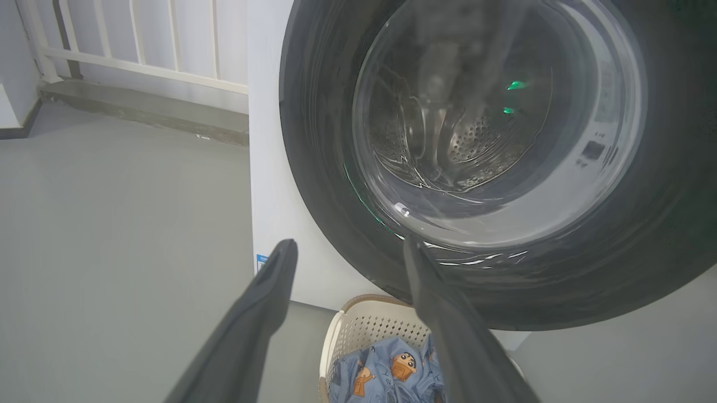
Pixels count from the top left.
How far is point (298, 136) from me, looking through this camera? 38.3 cm
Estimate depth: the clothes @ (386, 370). 46.4 cm
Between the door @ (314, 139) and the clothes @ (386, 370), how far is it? 39.2 cm
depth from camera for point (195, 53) 121.5 cm
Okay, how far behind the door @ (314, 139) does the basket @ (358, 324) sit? 14.0 cm
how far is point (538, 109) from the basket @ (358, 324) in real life 45.9 cm
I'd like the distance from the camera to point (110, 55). 123.9 cm
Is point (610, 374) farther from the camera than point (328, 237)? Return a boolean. true
